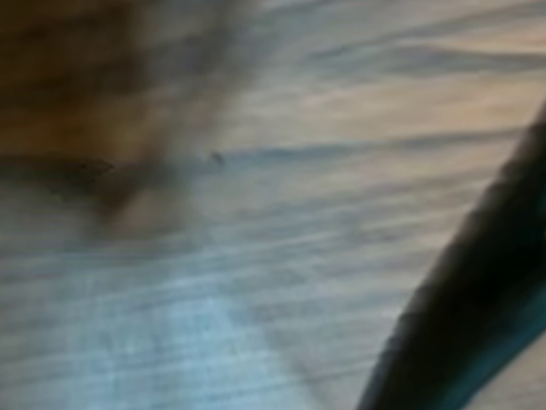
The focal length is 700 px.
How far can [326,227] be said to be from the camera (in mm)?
119

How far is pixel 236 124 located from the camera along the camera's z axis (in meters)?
0.108

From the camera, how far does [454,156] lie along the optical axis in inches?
4.68

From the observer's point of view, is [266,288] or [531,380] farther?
[531,380]

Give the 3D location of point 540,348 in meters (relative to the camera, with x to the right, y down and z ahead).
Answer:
(0.052, 0.029, 0.142)

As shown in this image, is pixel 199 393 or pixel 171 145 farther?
pixel 199 393

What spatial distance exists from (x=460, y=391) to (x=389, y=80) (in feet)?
0.223

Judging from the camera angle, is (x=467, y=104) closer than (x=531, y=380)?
Yes

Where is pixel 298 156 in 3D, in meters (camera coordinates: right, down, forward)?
(0.004, -0.008, 0.113)

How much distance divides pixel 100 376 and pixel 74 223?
3.1 centimetres

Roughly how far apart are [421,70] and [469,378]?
2.56 inches

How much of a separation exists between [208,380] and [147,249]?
0.099ft

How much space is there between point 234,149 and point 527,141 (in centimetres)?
4.9

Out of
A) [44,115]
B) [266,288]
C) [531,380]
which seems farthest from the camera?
[531,380]

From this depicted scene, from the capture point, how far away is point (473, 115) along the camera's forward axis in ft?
0.383

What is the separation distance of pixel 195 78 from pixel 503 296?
72mm

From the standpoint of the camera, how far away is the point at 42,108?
0.100m

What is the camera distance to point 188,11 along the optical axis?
0.100m

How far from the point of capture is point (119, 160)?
0.348 ft

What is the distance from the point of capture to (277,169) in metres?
0.113

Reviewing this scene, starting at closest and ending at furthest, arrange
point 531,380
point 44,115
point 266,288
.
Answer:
1. point 44,115
2. point 266,288
3. point 531,380

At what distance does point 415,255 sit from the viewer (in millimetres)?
126

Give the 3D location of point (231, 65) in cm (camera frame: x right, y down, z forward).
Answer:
(-0.6, -2.0, 10.4)
